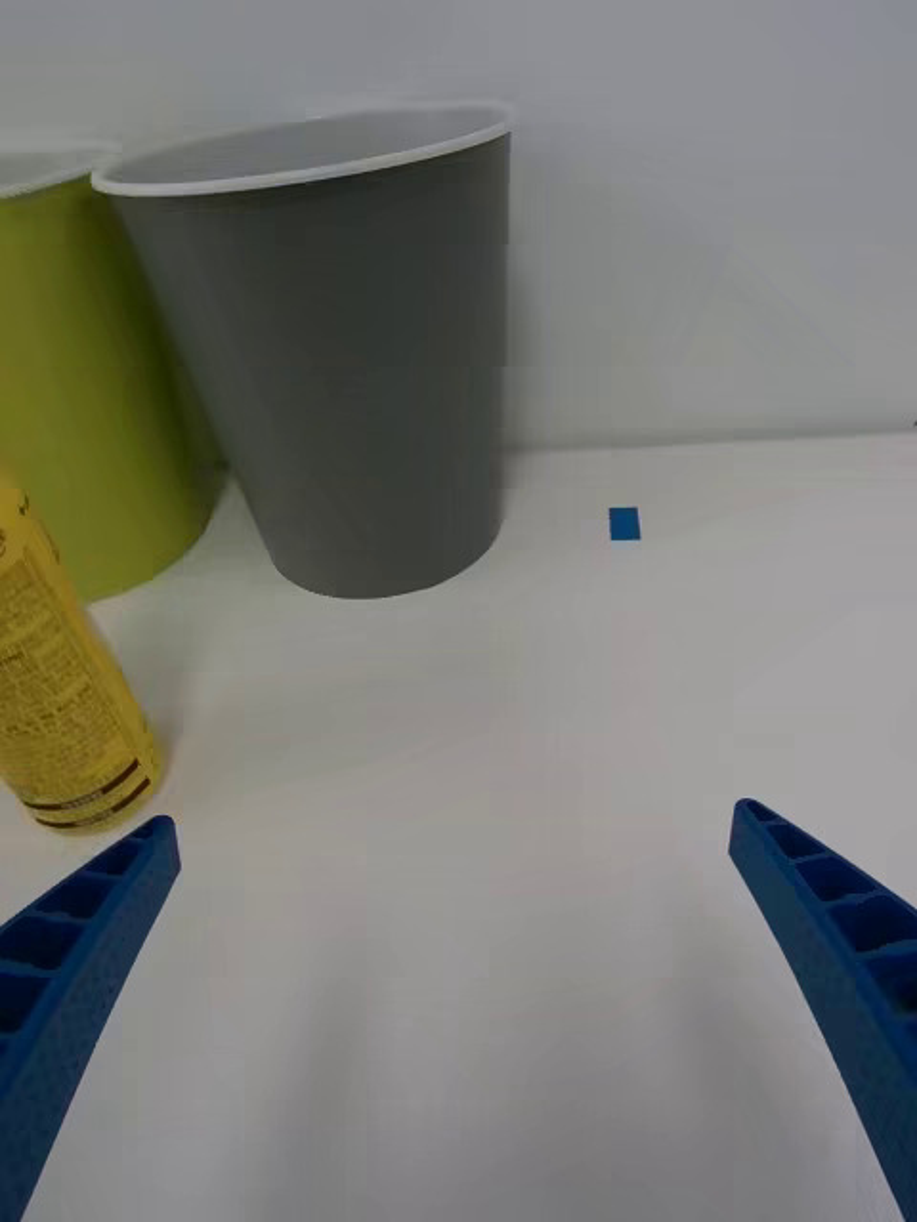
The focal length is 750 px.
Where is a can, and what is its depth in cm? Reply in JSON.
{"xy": [56, 690], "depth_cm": 29.1}
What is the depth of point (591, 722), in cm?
36.2
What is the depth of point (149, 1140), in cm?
24.4
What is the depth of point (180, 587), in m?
0.481
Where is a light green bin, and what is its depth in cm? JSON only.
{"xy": [88, 382], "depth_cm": 40.3}
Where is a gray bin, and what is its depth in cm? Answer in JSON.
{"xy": [344, 363], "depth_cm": 34.8}
